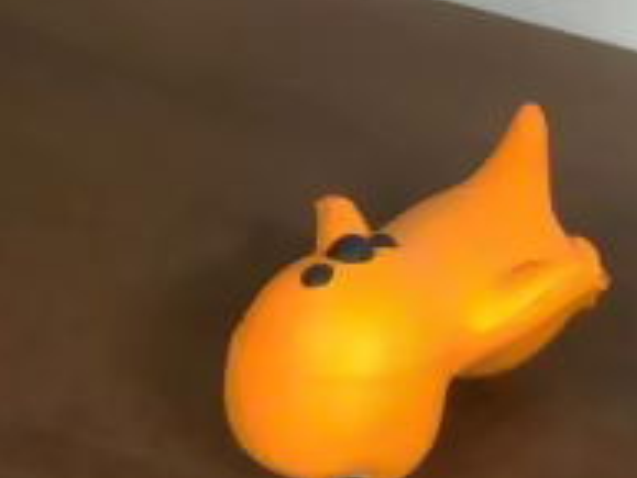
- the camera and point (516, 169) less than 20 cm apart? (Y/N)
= N
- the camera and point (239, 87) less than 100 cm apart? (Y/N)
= Y
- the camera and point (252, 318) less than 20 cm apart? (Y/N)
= N
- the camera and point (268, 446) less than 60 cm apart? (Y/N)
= Y
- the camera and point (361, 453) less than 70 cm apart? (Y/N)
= Y
